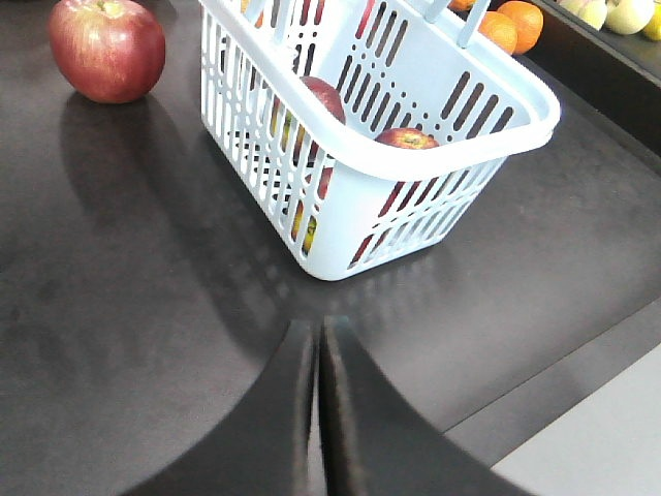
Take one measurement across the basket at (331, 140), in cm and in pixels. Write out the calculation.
Physical size: about 26.6 cm
Endpoints: (215, 140), (547, 140)
Size in pixels = 547 - 215 = 332 px
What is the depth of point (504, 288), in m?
0.441
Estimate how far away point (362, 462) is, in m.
0.064
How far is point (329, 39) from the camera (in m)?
0.513
